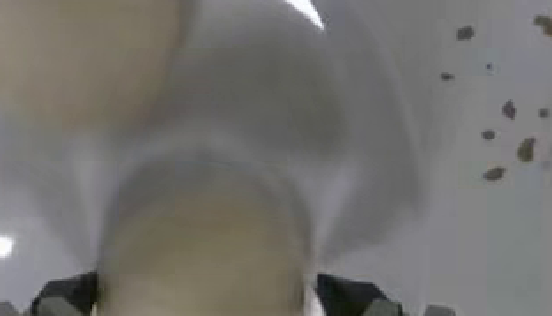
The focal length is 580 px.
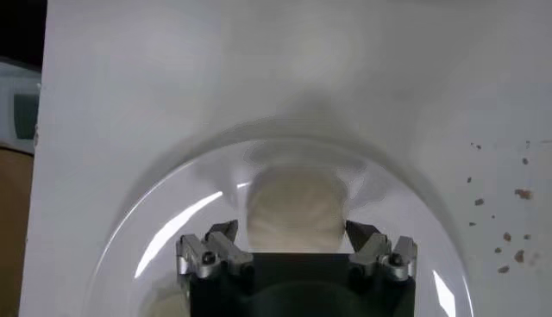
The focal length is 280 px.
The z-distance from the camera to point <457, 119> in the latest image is 26 cm.
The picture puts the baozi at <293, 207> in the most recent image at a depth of 26 cm.
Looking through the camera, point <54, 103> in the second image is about 26 cm away.
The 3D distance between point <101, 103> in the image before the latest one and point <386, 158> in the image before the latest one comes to 12 cm.
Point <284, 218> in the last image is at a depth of 26 cm.
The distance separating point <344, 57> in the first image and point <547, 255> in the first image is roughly 14 cm.
